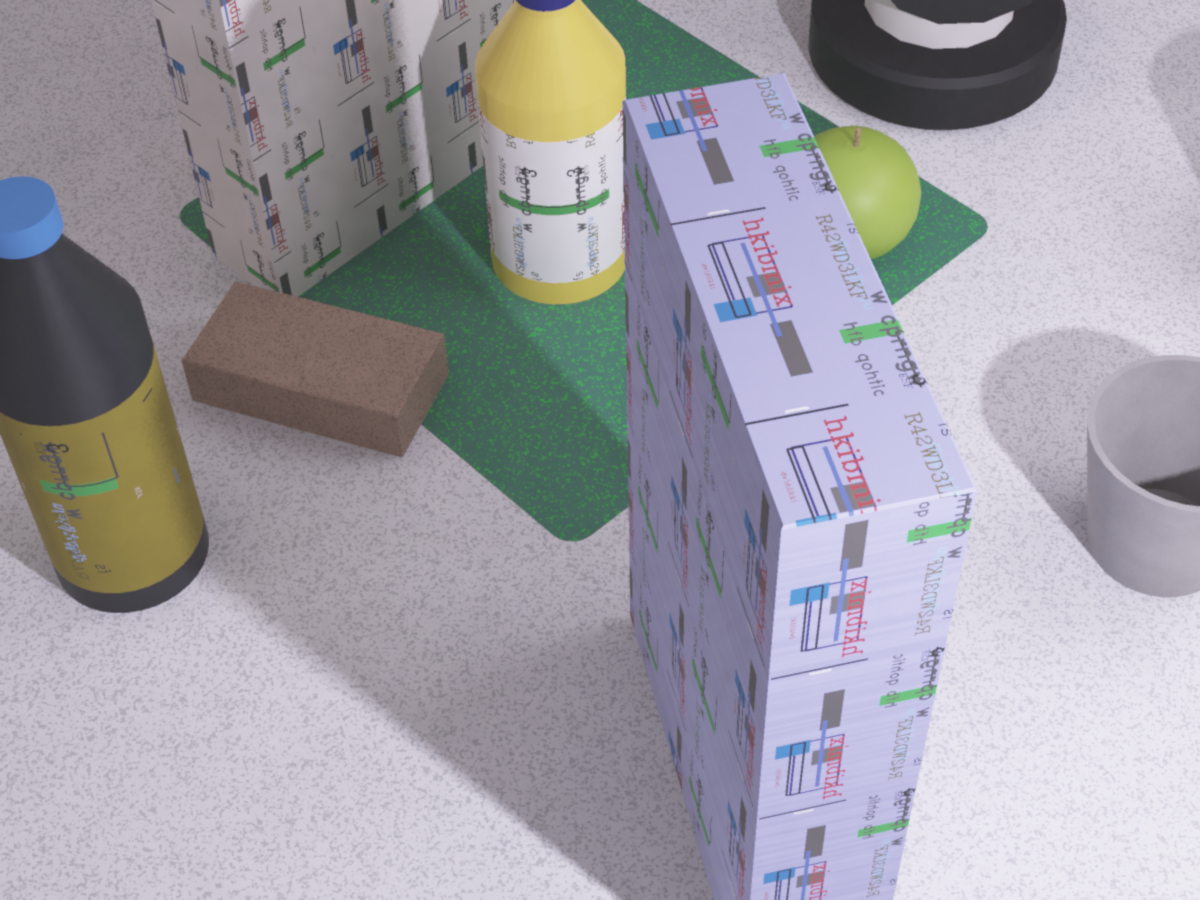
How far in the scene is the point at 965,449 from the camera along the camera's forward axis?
0.882 m

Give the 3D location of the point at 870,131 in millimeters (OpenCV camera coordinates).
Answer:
(132, -155, 934)

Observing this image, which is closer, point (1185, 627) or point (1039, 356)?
point (1185, 627)

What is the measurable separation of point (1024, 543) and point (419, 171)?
1.170ft

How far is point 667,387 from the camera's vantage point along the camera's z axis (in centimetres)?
62.5

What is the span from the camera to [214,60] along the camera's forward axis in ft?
2.767

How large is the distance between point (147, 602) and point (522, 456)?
0.591 feet

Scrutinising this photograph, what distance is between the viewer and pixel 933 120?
1.014 metres

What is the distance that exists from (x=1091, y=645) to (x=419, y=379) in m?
0.320

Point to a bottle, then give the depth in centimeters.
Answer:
[90,417], 73.8 centimeters

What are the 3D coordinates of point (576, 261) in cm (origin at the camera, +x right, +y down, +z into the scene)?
(-1.1, -9.1, 92.6)

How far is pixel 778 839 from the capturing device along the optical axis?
626 millimetres

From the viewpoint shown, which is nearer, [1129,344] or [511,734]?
[511,734]

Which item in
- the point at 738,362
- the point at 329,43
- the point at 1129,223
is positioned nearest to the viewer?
the point at 738,362

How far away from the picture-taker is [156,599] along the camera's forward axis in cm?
83.1

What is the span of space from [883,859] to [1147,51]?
583 millimetres

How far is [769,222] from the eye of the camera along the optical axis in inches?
22.43

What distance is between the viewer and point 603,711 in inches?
31.30
